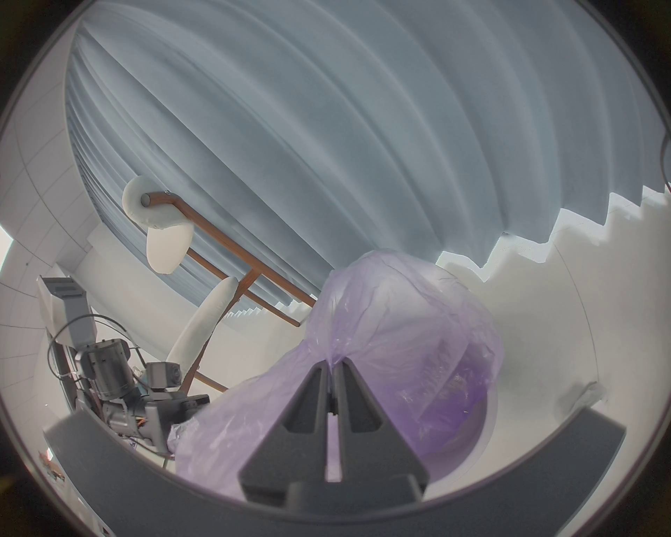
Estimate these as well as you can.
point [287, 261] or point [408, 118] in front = point [408, 118]
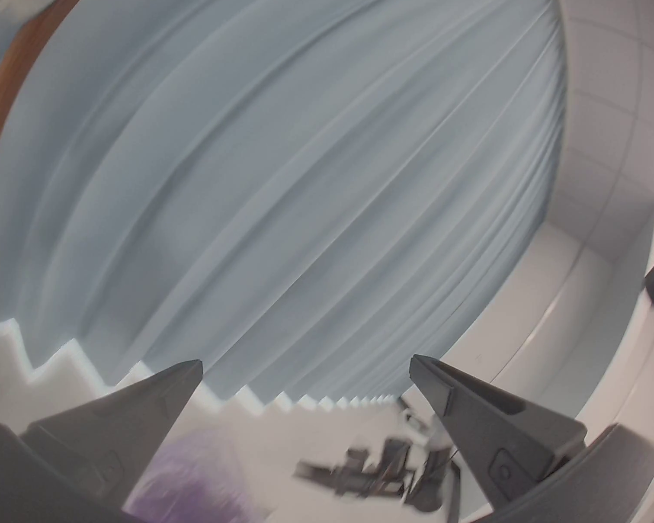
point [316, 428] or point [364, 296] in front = point [364, 296]
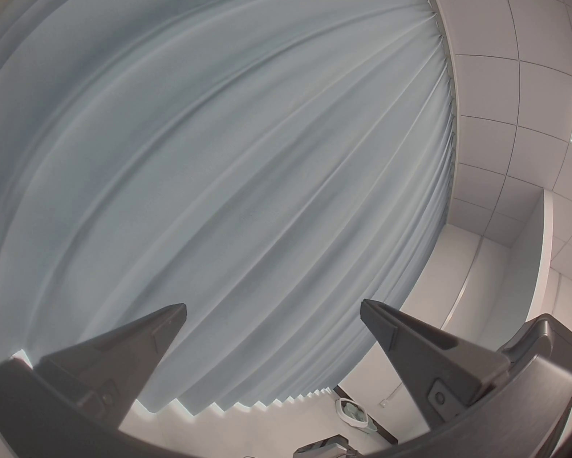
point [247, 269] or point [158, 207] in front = point [158, 207]
